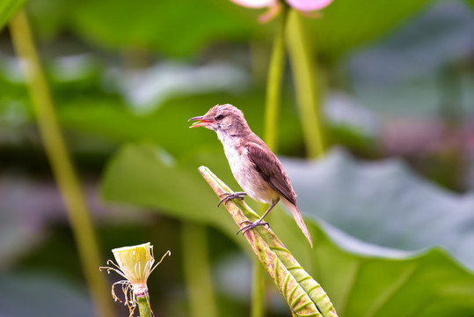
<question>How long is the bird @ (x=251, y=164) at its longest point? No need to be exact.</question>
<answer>Estimated 0.17 m.</answer>
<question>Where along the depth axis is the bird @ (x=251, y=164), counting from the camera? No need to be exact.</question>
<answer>Approximately 0.87 m.</answer>
